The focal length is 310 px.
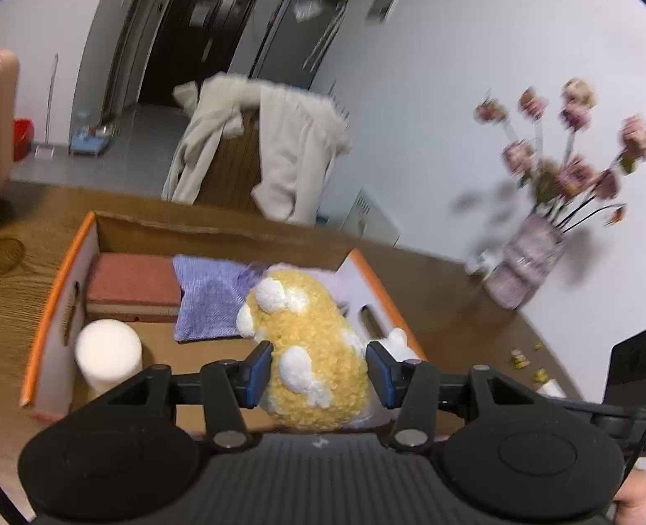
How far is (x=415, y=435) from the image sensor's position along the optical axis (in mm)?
59

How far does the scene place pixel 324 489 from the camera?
1.72 inches

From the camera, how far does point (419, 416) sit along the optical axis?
6.7 centimetres

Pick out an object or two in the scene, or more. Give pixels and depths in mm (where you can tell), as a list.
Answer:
- box (53, 294)
- toy (311, 361): 135 mm

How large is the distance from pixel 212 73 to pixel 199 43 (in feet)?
1.680

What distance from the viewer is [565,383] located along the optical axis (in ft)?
1.604

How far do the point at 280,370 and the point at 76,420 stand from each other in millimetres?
93

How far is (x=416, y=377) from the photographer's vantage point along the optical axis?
9.2 cm

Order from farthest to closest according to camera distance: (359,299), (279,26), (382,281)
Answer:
(279,26), (382,281), (359,299)

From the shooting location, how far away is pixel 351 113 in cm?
175.4

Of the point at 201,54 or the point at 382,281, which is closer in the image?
the point at 382,281

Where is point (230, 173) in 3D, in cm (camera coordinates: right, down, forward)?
(-29.9, -28.9, 94.6)

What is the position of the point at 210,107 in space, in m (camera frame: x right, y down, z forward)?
(-0.342, -0.476, 0.819)

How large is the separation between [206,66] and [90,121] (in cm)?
201.6

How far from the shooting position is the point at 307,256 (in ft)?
1.275

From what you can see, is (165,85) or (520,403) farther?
(165,85)

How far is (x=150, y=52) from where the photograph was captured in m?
3.001

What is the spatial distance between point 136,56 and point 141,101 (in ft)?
2.708
